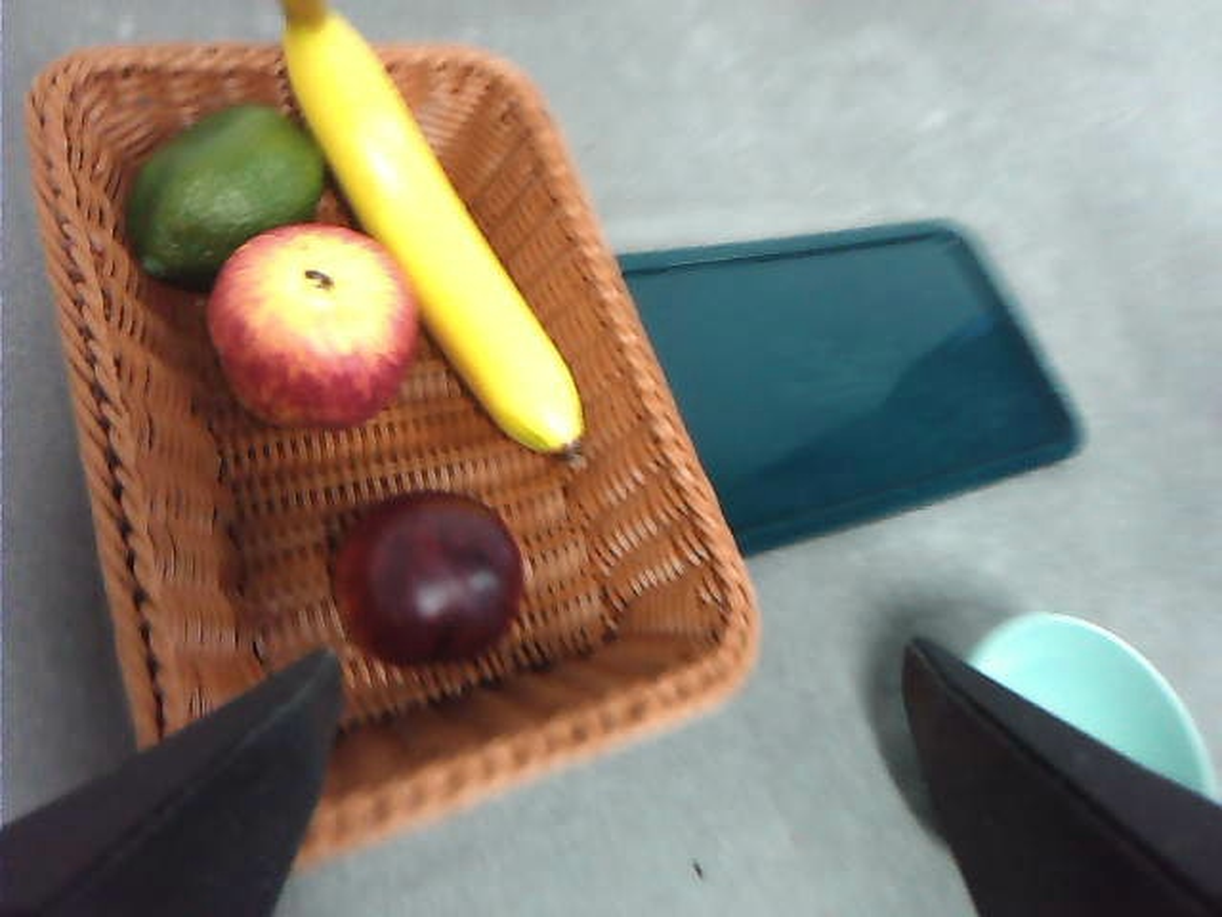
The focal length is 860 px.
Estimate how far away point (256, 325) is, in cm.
28.4
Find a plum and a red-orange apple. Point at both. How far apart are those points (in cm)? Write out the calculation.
Plum: pixel (424, 575), depth ≈ 27.2 cm
Red-orange apple: pixel (310, 321), depth ≈ 28.6 cm
Difference across the image ≈ 9.1 cm
Depth difference = 28.6 − 27.2 = 1.4 cm
Distance = √(difference across the image² + depth difference²) = √(9.1² + 1.4²) = 9.2 cm
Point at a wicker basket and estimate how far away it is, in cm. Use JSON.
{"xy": [673, 501], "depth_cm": 32.8}
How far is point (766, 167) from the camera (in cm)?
50.9
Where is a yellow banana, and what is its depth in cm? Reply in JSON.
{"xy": [430, 230], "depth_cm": 34.2}
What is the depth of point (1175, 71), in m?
0.732
